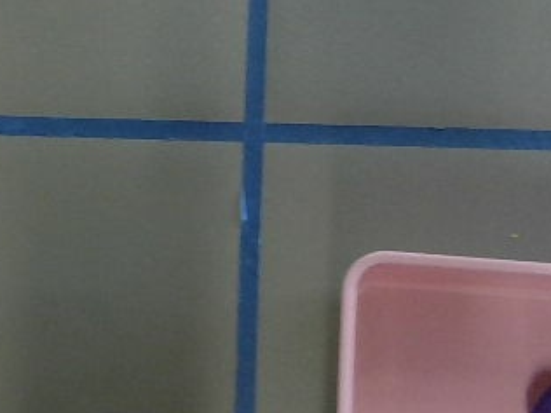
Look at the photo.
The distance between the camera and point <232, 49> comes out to 40.3 cm.
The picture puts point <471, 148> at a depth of 39.6 cm.
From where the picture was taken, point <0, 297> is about 39.4 cm away.
